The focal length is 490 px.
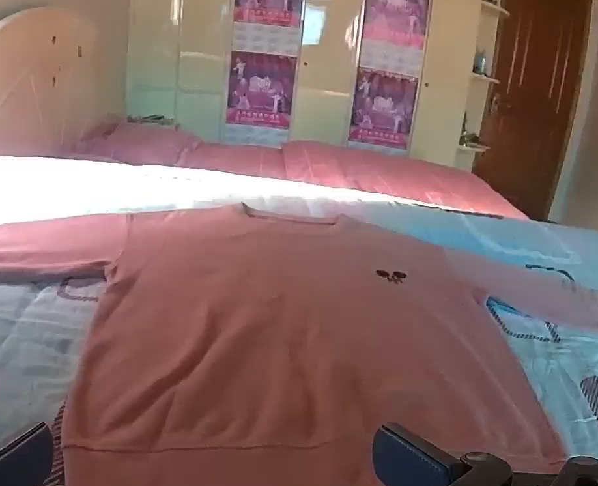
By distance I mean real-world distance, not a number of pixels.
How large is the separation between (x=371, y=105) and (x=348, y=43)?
15.80 inches

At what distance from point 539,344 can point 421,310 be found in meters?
0.167

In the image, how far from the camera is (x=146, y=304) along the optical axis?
1.705ft

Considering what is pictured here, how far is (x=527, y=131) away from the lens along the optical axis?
3405 millimetres

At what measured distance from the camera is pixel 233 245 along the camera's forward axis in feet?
2.229

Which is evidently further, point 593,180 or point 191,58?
point 593,180

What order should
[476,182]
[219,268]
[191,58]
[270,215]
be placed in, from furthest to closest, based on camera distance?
[191,58]
[476,182]
[270,215]
[219,268]

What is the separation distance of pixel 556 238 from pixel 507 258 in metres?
0.242

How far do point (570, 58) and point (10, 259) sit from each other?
3913 millimetres

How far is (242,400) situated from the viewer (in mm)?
406

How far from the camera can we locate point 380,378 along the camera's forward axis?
0.460m

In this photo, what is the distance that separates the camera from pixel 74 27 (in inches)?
64.86

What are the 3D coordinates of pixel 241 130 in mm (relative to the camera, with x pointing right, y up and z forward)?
(-325, 670, 2850)

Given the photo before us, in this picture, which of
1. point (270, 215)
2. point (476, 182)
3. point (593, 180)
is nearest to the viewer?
point (270, 215)

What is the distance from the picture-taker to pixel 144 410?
0.374m

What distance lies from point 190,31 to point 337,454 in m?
2.697

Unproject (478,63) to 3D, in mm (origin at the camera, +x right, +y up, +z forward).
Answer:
(1254, 1244, 3053)

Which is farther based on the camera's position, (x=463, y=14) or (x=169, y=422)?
(x=463, y=14)

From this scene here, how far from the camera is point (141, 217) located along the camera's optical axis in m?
0.729

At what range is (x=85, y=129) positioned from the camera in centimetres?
191.9

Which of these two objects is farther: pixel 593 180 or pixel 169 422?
pixel 593 180

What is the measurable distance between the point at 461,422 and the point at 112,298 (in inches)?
15.40

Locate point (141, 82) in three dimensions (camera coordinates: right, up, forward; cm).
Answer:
(-88.4, 96.5, 266.6)
